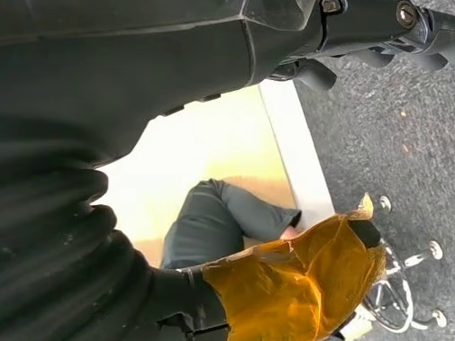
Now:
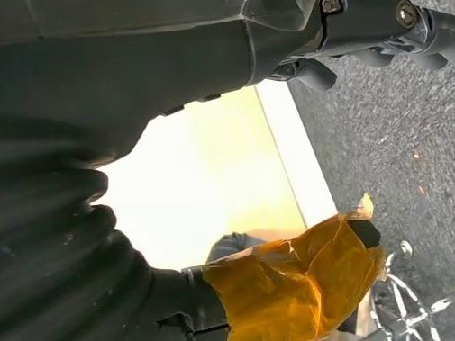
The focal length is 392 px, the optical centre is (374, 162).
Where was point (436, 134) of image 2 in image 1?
[425, 93]
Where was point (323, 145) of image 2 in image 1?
[309, 94]
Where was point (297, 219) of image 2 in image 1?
[279, 168]
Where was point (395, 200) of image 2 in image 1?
[378, 155]
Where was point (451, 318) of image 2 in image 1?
[423, 272]
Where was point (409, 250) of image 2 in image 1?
[388, 206]
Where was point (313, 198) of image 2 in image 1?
[295, 146]
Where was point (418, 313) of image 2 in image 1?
[391, 266]
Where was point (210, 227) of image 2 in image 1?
[189, 168]
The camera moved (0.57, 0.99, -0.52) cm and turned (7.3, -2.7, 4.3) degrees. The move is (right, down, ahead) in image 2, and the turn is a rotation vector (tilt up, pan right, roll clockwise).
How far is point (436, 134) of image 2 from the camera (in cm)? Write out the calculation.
Match in image 1: (425, 93)
Lens distortion: small
Corrected for the turn = (425, 93) rotated by (-7.3, 2.7, -4.3) degrees = (440, 139)
Disparity in y = 139 - 134 = 5 px, too small to triangulate
Estimated depth ~ 74.2 cm
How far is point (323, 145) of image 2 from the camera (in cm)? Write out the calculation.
Match in image 1: (309, 94)
Lens distortion: small
Corrected for the turn = (309, 94) rotated by (-7.3, 2.7, -4.3) degrees = (326, 149)
Disparity in y = 149 - 145 = 4 px, too small to triangulate
Estimated depth ~ 114.1 cm
